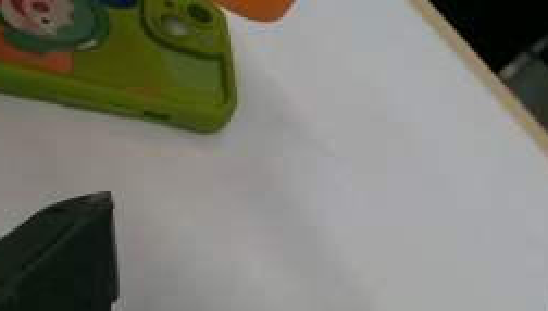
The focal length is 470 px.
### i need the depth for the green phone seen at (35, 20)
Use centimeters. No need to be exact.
17 centimeters.

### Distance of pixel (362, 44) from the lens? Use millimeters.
309 millimeters.

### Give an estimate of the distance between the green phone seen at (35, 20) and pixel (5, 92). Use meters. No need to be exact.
0.03 meters.

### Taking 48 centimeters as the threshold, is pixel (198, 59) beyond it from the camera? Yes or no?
No.

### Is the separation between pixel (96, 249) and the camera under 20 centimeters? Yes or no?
Yes.

